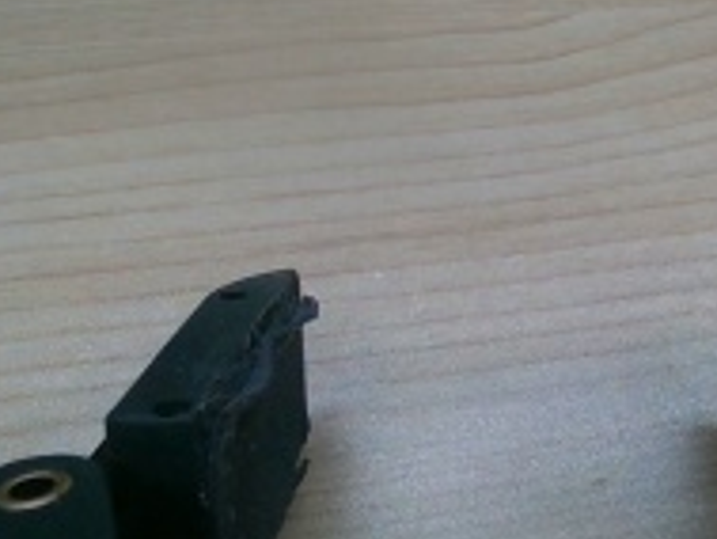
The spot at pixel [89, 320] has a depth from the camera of 4.9 inches.
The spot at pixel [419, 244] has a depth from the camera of 5.0 inches.
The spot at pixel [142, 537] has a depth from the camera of 2.8 inches.
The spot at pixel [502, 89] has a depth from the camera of 5.8 inches.
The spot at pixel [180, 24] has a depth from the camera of 6.5 inches.
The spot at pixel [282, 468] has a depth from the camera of 3.4 inches.
